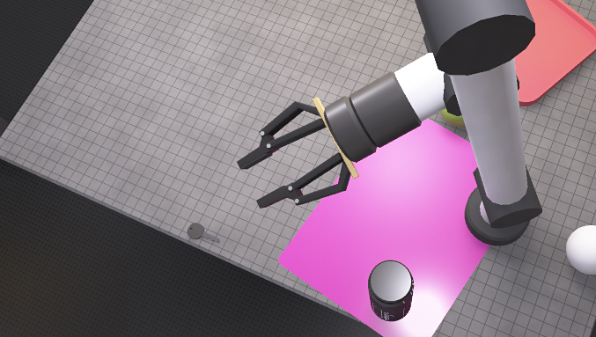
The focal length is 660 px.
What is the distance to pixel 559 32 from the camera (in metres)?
1.132

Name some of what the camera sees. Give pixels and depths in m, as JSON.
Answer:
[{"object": "ball", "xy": [592, 250], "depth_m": 0.921}, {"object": "jar", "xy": [391, 290], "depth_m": 0.864}, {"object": "key", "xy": [199, 232], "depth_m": 1.079}]

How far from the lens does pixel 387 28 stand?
1184mm

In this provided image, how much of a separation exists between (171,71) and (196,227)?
0.307 metres

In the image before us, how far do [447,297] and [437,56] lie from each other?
60.3 cm

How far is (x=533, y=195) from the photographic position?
890mm

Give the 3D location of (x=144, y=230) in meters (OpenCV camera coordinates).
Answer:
(-0.403, 0.162, 1.755)

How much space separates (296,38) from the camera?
47.31 inches

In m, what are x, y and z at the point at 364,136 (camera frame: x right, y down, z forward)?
(0.067, -0.032, 0.656)

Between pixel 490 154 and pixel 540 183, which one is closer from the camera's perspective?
pixel 490 154

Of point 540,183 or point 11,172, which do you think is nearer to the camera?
point 540,183

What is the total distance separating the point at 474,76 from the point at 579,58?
65.7 cm

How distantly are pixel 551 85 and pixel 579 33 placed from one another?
0.125 meters

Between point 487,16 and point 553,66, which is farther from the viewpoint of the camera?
point 553,66

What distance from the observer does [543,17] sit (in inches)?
45.21

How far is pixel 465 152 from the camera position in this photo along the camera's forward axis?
1074mm

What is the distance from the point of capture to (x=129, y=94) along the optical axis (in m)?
1.202

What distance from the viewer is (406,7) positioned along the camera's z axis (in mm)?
1196
